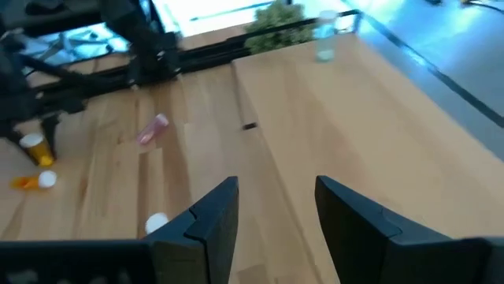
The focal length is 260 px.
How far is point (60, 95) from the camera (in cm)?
58.2
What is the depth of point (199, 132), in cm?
48.9
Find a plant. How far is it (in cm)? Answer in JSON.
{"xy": [280, 14], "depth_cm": 48.6}
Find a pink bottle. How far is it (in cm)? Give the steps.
Location: (158, 125)
Endpoints: (140, 143), (165, 117)
Apparent size = sqrt((165 - 140)**2 + (143 - 117)**2) = 36 px
Actual size ~ 6.8 cm
Depth = focal length * actual size / apparent size = 260 * 6.8 / 36 = 49.1 cm
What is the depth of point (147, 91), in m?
0.588
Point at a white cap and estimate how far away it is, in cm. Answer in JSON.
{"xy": [158, 217], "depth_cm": 32.0}
